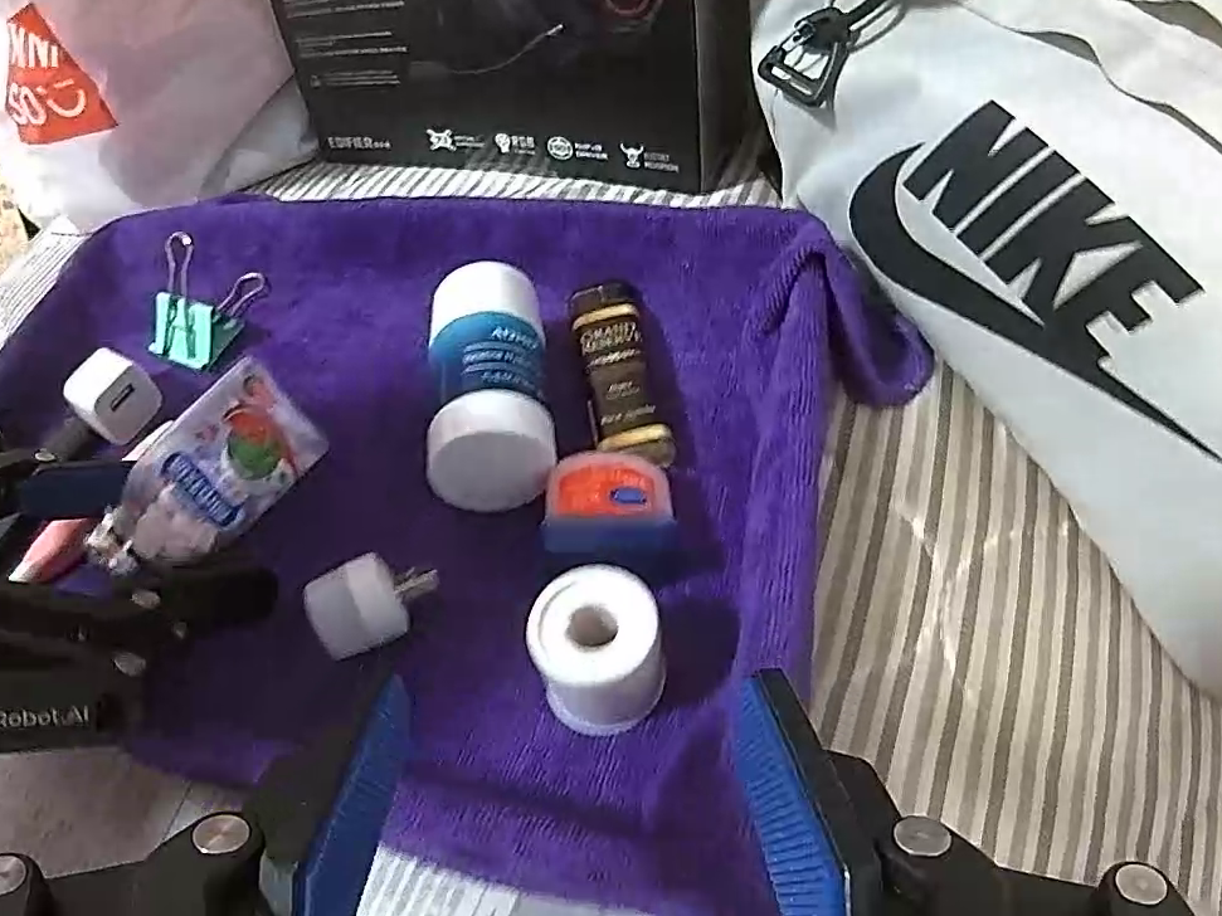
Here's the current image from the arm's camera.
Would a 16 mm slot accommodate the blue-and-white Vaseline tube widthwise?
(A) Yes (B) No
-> (B)
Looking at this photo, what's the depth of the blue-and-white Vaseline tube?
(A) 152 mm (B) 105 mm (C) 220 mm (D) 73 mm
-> (C)
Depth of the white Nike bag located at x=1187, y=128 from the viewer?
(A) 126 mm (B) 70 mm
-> (A)
